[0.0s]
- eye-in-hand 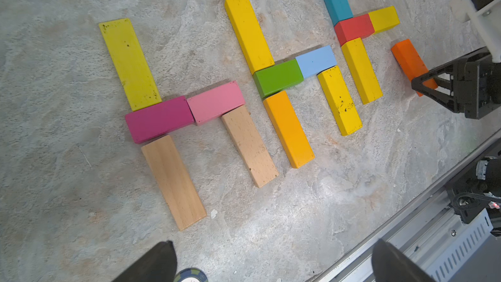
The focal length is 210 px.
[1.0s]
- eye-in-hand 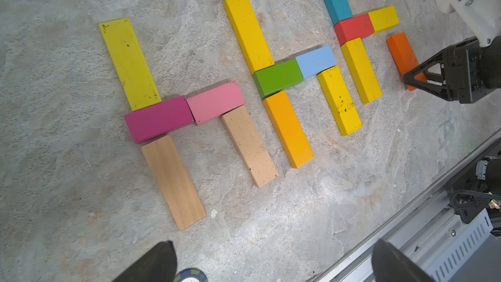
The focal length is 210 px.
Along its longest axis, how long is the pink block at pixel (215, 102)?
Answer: 61 mm.
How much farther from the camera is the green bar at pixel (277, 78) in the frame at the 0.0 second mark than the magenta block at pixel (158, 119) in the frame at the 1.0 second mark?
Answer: 51 mm.
